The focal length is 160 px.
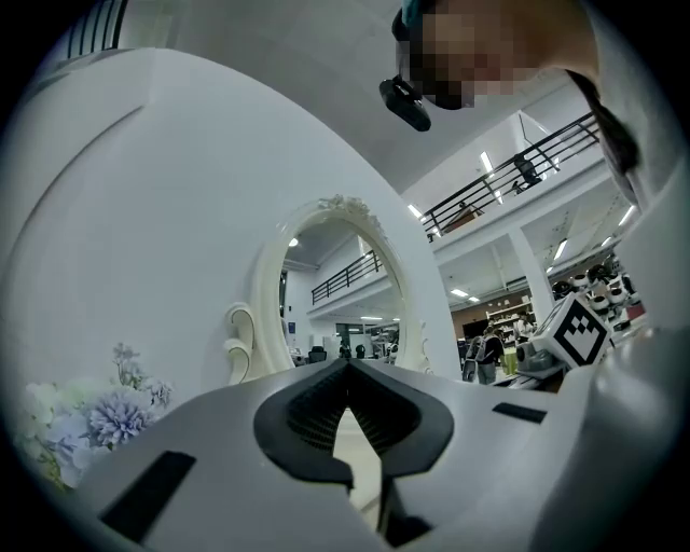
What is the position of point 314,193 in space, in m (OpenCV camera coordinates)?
(-0.107, -0.281, 0.510)

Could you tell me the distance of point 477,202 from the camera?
9.100 ft

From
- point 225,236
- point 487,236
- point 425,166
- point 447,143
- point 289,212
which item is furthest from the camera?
point 425,166

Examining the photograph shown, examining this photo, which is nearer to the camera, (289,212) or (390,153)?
(289,212)

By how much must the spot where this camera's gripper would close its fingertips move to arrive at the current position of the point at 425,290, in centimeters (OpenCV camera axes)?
(38.1, 1.6, 63.9)

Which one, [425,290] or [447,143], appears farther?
[447,143]

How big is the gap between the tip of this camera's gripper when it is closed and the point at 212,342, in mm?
259

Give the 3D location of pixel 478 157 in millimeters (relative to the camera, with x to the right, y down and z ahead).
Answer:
(3603, -3238, 3105)

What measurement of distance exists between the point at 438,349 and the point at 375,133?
14.543 ft

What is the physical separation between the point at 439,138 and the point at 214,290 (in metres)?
4.941

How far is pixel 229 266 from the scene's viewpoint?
0.920 ft

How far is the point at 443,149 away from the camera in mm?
3101

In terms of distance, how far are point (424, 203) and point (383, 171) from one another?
5.449 feet

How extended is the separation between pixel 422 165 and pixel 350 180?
425.9 centimetres

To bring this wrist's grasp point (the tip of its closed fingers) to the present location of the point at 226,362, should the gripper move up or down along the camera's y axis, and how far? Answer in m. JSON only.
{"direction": "down", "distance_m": 0.088}

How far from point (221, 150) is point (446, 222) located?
13.057 ft

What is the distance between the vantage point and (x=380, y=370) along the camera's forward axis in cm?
8.8

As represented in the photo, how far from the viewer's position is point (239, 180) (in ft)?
1.173

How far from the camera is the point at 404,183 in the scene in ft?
13.574

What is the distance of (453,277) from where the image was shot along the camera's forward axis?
374.7 cm

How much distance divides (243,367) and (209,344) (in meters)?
0.069

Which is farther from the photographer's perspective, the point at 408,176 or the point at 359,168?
the point at 408,176

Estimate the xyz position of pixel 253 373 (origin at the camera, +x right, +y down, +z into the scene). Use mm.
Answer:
(-150, 159, 222)

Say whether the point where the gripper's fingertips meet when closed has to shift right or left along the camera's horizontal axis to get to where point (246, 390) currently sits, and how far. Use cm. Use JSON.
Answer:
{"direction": "left", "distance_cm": 5.4}

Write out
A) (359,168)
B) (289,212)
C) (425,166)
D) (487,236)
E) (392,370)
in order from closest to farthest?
(392,370) → (289,212) → (359,168) → (487,236) → (425,166)

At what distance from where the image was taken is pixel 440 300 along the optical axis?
0.914 m

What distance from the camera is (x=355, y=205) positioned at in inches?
21.54
